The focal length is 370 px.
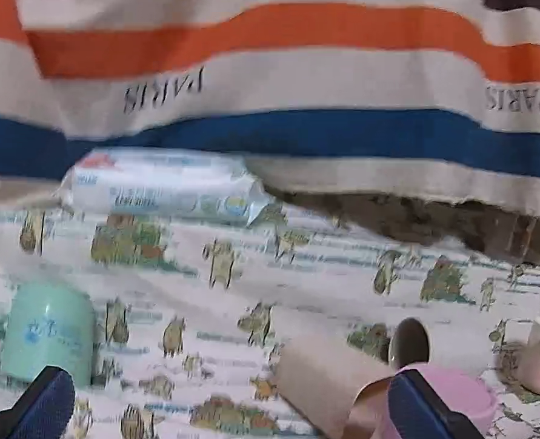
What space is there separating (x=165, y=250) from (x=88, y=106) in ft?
0.678

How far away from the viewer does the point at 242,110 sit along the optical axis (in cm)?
44.3

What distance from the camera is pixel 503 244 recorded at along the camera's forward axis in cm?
50.1

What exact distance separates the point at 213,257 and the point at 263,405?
157 millimetres

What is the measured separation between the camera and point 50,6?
322 millimetres

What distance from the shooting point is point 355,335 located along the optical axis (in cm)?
43.7

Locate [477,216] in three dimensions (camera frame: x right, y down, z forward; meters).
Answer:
(0.391, -0.015, 0.626)

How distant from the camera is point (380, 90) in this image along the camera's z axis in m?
0.435

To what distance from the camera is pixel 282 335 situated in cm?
41.3

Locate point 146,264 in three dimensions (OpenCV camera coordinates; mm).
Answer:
(-124, 44, 361)

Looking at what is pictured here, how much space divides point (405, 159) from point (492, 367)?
13.86 inches

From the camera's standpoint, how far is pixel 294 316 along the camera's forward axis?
0.413 m

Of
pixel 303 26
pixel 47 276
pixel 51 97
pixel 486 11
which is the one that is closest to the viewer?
pixel 47 276

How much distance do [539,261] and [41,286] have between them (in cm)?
74.4

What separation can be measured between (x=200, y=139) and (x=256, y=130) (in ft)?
0.228

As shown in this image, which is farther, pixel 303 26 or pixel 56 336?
pixel 303 26

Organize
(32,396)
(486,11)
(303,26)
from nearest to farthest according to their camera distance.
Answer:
(32,396) < (303,26) < (486,11)

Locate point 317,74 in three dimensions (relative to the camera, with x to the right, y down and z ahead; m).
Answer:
(0.060, -0.177, 0.430)

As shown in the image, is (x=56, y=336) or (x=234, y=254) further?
(x=234, y=254)

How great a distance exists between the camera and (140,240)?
1.170 ft

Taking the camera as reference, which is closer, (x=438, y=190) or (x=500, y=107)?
(x=438, y=190)

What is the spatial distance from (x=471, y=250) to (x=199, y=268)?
424 millimetres

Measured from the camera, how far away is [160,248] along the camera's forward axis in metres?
0.364
